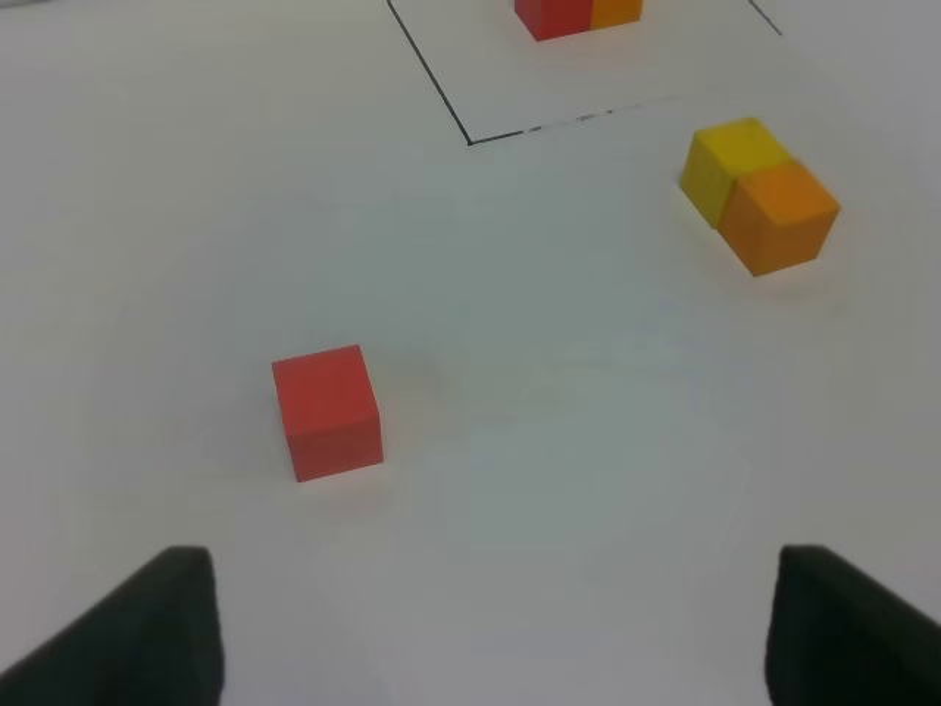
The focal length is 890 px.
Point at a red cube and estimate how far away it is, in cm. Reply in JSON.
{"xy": [328, 414], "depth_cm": 37.9}
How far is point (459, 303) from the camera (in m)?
0.470
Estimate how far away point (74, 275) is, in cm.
47.3
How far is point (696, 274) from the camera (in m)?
0.487
